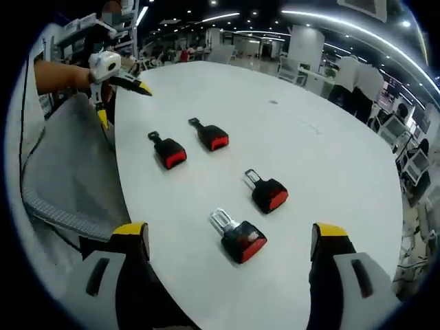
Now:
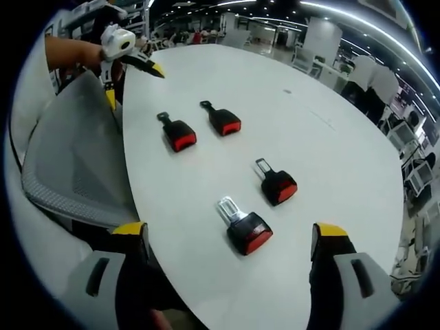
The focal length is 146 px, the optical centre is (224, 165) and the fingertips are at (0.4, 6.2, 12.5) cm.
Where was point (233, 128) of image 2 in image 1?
[221, 142]
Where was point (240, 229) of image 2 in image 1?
[234, 239]
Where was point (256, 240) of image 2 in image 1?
[250, 247]
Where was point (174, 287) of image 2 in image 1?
[174, 298]
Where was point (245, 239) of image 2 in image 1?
[239, 248]
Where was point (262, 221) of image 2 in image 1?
[256, 229]
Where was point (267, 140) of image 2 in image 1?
[256, 151]
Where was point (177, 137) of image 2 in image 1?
[168, 155]
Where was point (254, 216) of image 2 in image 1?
[247, 224]
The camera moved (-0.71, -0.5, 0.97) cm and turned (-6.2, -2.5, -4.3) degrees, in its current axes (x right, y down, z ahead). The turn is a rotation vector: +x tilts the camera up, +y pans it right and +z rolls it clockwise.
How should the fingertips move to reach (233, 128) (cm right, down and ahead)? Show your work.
In image 1: (221, 142)
Lens distortion: small
With the camera's turn undone = (221, 142) rotated by (6.2, 2.5, 4.3) degrees = (230, 126)
Shift in x = 230 - 233 = -3 px, too small to triangulate
Depth by eye: about 31.5 cm
Right of the camera: about 2.1 cm
Down from the camera: about -8.3 cm
Offset = (right, down, depth) - fingertips = (2.1, -8.3, 31.5) - (0.4, 6.2, 12.5) = (1.7, -14.5, 19.0) cm
Would closing now pinch that exact spot? no
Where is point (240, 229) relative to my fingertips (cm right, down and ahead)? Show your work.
In image 1: (234, 239)
Lens distortion: small
With the camera's turn undone = (234, 239) rotated by (6.2, 2.5, 4.3) degrees = (235, 221)
Shift in y = 221 - 229 = -8 px, too small to triangulate
Depth by eye: about 17.6 cm
Right of the camera: about 2.2 cm
Down from the camera: about 8.3 cm
Offset = (right, down, depth) - fingertips = (2.2, 8.3, 17.6) - (0.4, 6.2, 12.5) = (1.8, 2.1, 5.1) cm
Would closing now pinch that exact spot? no
